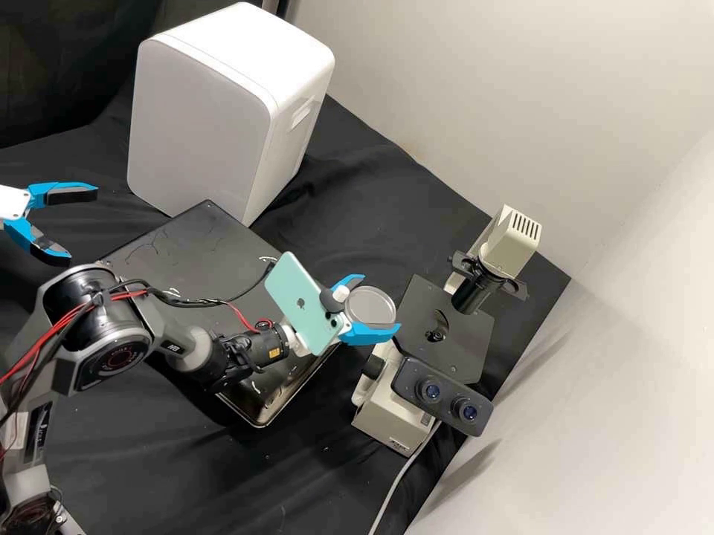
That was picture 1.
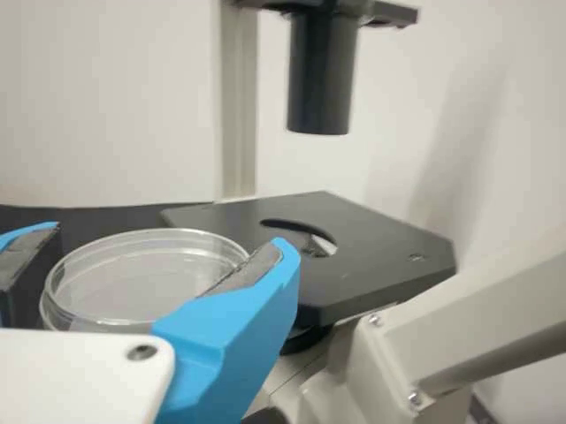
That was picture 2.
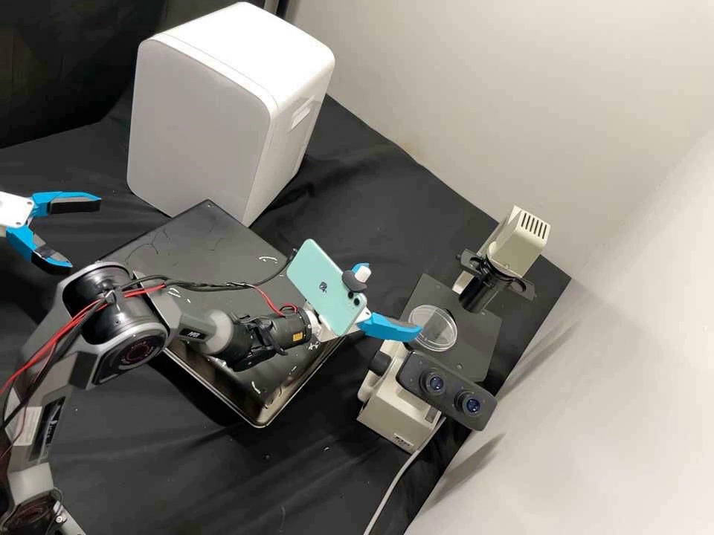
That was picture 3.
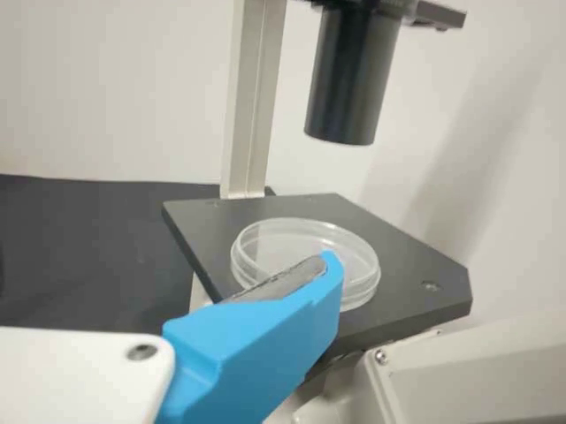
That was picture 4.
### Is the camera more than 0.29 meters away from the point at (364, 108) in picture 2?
yes

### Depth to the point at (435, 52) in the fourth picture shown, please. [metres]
~0.419 meters

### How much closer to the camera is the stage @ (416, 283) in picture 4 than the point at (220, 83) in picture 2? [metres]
0.127 meters

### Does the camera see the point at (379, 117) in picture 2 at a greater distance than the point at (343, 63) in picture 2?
yes

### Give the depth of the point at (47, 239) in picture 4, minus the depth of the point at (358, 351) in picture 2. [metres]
0.417 meters

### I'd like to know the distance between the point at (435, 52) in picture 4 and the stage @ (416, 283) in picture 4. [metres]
~0.284 meters

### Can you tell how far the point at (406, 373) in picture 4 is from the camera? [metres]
~0.190 meters

